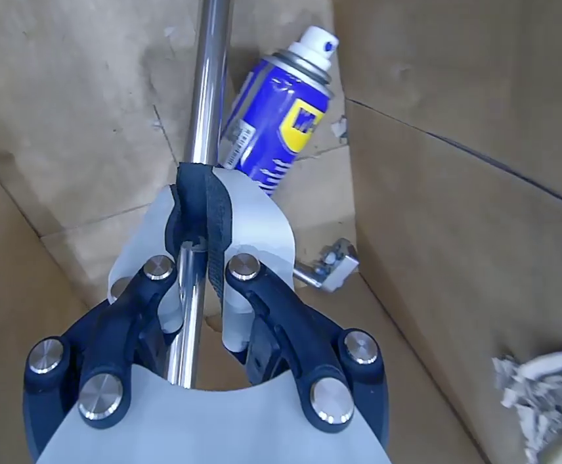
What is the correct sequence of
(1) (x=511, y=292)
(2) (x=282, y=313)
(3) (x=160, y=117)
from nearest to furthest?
1. (2) (x=282, y=313)
2. (1) (x=511, y=292)
3. (3) (x=160, y=117)

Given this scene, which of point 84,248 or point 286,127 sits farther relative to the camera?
point 84,248

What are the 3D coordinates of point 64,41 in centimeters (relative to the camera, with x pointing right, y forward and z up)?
(-11.5, 13.8, 9.9)

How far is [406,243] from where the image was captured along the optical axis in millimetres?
182

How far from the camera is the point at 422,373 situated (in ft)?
0.683

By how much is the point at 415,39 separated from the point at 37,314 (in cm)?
25.2

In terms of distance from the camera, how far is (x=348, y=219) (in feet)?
0.791

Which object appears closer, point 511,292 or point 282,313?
point 282,313

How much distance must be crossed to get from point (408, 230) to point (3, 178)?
0.242 m

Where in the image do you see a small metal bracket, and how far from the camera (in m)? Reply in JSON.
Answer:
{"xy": [335, 261], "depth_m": 0.241}

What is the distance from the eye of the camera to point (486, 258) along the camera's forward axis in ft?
0.420

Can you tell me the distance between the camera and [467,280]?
0.143 metres

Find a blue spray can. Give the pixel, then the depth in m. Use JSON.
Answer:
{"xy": [281, 116], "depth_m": 0.143}

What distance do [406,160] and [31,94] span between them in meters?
0.204

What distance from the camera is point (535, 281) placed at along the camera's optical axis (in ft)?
0.365

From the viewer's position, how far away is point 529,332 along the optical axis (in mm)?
120

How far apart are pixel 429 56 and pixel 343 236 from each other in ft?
0.498

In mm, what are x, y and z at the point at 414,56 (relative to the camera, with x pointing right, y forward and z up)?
(53, 122, 69)

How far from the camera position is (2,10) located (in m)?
0.121

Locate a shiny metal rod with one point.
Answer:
[212,55]
